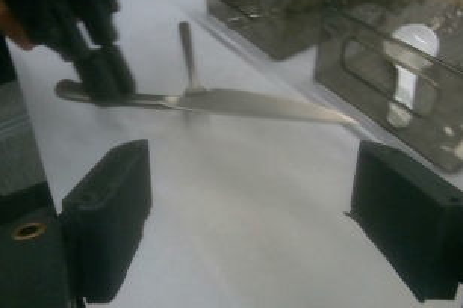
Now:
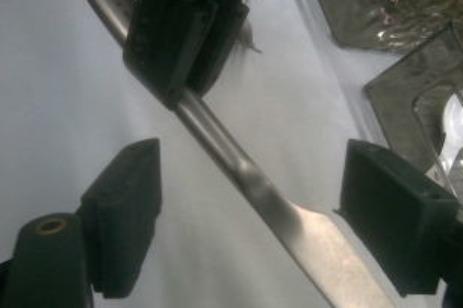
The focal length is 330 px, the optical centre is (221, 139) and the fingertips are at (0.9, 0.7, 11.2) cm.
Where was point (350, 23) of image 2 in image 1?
[275, 40]
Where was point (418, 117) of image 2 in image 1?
[354, 73]
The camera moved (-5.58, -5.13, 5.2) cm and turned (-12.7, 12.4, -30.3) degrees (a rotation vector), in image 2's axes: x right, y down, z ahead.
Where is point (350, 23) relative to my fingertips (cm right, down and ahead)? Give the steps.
Same point in image 1: (275, 40)
Lens distortion: small
With the camera's turn undone = (275, 40) rotated by (12.7, -12.4, 30.3) degrees = (272, -13)
Shift in x = 272 - 350 = -78 px
Pixels from centre = 272 - 221 = 51 px
Depth = (focal length * move right - pixels from centre * move ahead) / shift = (330 * (-5.58) - 51 * 5.2) / (-78) = (-1841.4 - 265.2) / (-78) = -2106.6 / (-78) = 27.0 cm
Right of the camera = (x - centre x) * depth / focal length = (350 - 221) * 27.0 / 330 = 10.6 cm
Down from the camera = (y - centre y) * depth / focal length = (23 - 139) * 27.0 / 330 = -9.5 cm
Offset = (right, down, depth) - fingertips = (10.6, -9.5, 27.0) - (0.9, 0.7, 11.2) = (9.7, -10.2, 15.8) cm
Between the fingers? no
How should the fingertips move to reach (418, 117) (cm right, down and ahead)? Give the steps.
Same point in image 1: (354, 73)
Lens distortion: small
With the camera's turn undone = (354, 73) rotated by (12.7, -12.4, 30.3) degrees = (316, 62)
Shift in x = 316 - 418 = -102 px
Pixels from centre = 316 - 221 = 95 px
Depth = (focal length * move right - pixels from centre * move ahead) / shift = (330 * (-5.58) - 95 * 5.2) / (-102) = (-1841.4 - 494) / (-102) = -2335.4 / (-102) = 22.9 cm
Right of the camera = (x - centre x) * depth / focal length = (418 - 221) * 22.9 / 330 = 13.7 cm
Down from the camera = (y - centre y) * depth / focal length = (117 - 139) * 22.9 / 330 = -1.5 cm
Offset = (right, down, depth) - fingertips = (13.7, -1.5, 22.9) - (0.9, 0.7, 11.2) = (12.8, -2.2, 11.7) cm
Between the fingers? no
